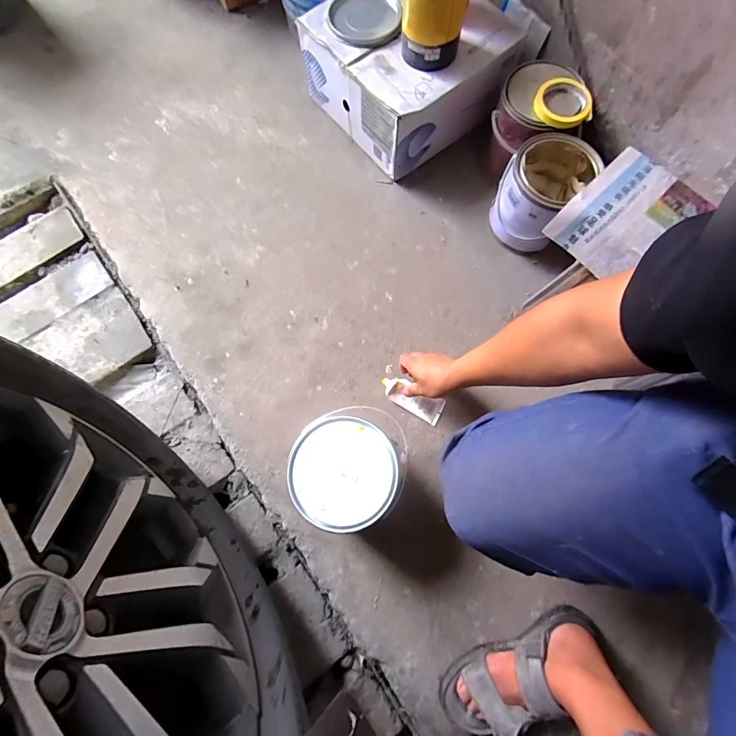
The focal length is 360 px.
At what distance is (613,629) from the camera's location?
605 mm

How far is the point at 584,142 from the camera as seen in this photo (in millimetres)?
635

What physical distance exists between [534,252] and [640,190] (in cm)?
24.8

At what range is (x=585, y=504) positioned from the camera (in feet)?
1.057

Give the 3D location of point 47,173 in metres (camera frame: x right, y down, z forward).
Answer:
(-0.757, -0.462, 0.839)

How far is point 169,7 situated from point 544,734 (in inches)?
71.63

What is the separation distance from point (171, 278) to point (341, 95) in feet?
1.762

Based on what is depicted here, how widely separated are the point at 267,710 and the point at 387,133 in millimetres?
920

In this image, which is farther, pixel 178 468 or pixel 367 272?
pixel 367 272

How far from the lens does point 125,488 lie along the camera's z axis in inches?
19.03

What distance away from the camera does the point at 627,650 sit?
597 mm

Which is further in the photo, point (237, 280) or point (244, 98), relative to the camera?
point (244, 98)

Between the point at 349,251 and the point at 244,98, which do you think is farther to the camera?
the point at 244,98

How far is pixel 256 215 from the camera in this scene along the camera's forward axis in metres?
0.794

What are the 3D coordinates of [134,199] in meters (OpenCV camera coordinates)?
(-0.530, -0.385, 0.806)

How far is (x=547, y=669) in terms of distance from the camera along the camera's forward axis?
1.674 ft

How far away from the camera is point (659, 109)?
0.601 meters

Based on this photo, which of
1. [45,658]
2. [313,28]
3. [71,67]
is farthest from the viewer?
[71,67]

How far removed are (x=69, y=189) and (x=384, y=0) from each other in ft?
2.652

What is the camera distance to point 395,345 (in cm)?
70.4

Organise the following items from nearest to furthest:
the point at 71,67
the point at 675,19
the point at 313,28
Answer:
the point at 675,19 → the point at 313,28 → the point at 71,67

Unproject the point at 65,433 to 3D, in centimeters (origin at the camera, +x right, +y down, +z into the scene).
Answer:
(-37.8, 8.0, 45.6)

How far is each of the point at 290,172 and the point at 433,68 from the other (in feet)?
1.183
